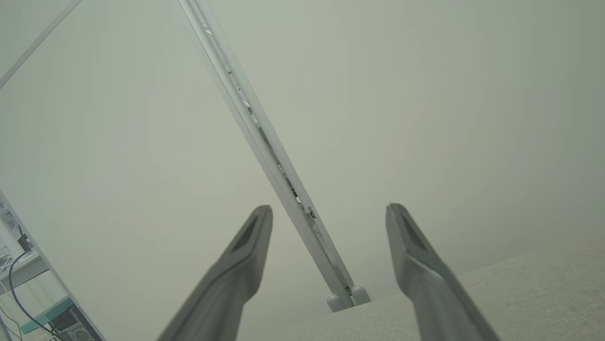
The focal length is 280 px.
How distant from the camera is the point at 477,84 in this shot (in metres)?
0.554

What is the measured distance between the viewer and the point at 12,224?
3.945 ft

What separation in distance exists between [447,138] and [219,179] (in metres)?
0.573

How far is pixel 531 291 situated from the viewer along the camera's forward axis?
309mm

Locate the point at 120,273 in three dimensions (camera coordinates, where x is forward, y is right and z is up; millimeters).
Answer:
(945, -601, -340)

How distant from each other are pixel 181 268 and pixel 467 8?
0.988 m

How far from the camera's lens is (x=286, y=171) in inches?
28.52

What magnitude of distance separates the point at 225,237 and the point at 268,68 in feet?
1.532

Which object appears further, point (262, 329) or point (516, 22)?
point (262, 329)

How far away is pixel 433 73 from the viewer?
22.70 inches

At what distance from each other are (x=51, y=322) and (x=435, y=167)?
187.8 centimetres

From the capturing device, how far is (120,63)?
30.71 inches

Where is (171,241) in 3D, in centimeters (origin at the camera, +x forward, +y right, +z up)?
(85.8, -38.9, -21.2)

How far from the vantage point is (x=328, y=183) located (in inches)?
27.42

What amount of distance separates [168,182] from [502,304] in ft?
2.660

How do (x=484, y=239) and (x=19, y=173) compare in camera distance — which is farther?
(x=19, y=173)

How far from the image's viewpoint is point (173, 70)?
0.742 meters

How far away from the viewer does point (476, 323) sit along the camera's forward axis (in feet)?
0.189

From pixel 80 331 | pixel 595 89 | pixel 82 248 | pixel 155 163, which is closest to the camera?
pixel 595 89

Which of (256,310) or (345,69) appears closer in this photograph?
(345,69)

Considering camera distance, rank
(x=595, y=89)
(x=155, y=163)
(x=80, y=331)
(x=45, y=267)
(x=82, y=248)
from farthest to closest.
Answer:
(x=80, y=331) → (x=45, y=267) → (x=82, y=248) → (x=155, y=163) → (x=595, y=89)

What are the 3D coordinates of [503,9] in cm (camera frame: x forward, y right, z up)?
(51.5, 38.4, 31.0)

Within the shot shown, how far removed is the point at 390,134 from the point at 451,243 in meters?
0.299
